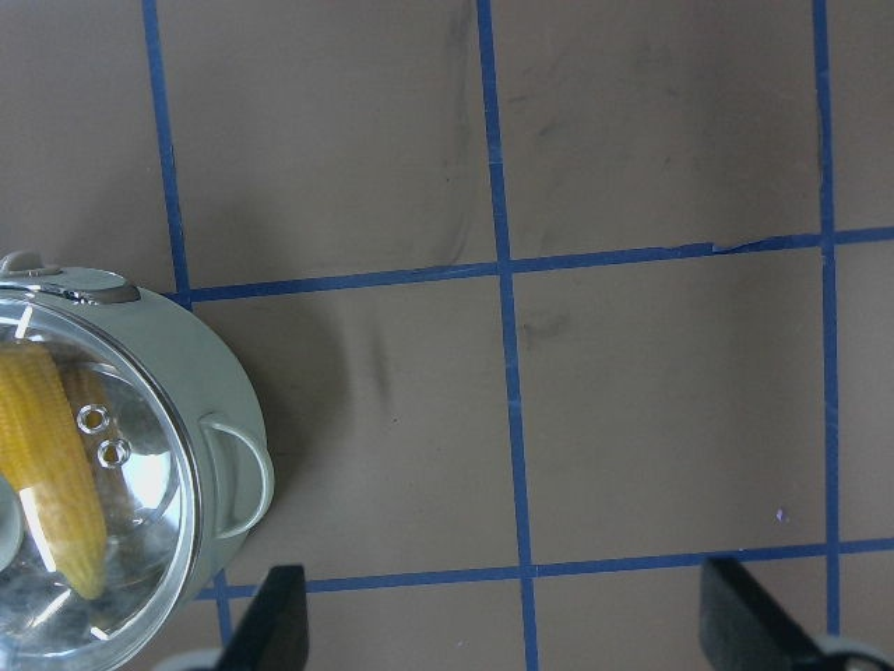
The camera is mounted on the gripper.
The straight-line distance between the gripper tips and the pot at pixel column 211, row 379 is 28.5 centimetres.
